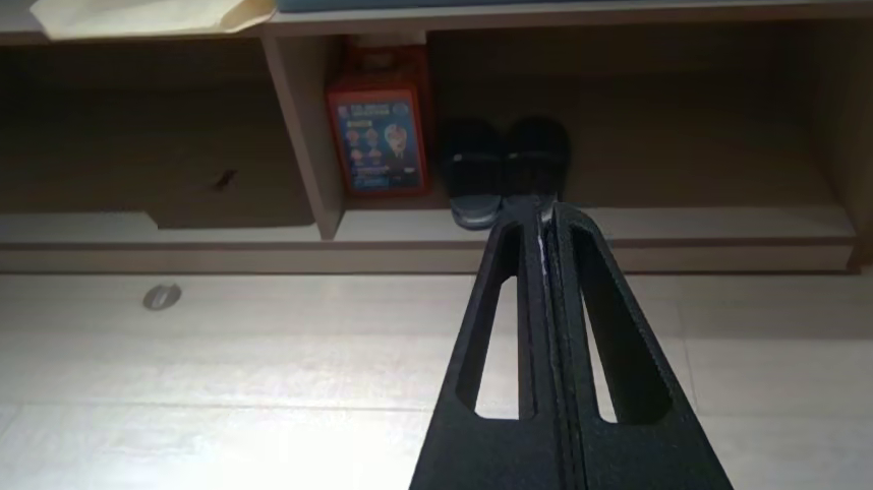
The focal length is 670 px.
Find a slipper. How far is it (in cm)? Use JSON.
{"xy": [471, 144], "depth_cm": 112.4}
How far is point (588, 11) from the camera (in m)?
0.764
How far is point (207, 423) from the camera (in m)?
0.889
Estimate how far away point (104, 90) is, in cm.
140.6
